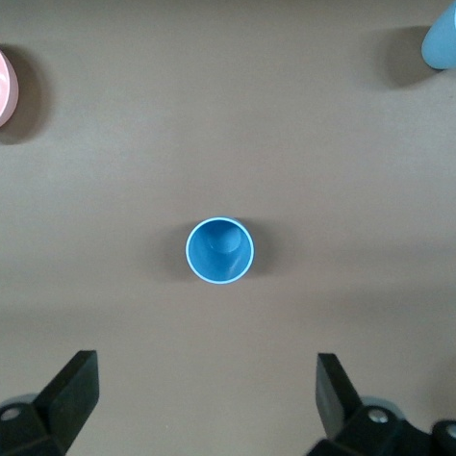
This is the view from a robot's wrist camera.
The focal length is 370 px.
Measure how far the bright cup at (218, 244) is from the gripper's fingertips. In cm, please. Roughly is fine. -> approximately 38 cm
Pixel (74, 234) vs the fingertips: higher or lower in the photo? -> higher
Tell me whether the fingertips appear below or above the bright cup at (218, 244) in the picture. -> below
